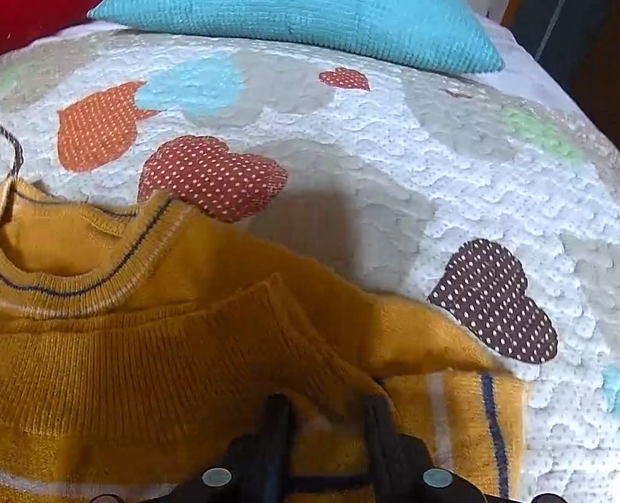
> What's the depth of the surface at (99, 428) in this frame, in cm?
9.9 cm
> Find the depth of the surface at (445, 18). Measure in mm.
307 mm
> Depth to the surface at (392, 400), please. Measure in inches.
4.3 in
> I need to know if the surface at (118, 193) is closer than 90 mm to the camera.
no
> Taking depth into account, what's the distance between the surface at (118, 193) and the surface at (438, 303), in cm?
18.2 cm
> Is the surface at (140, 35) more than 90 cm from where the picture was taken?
no
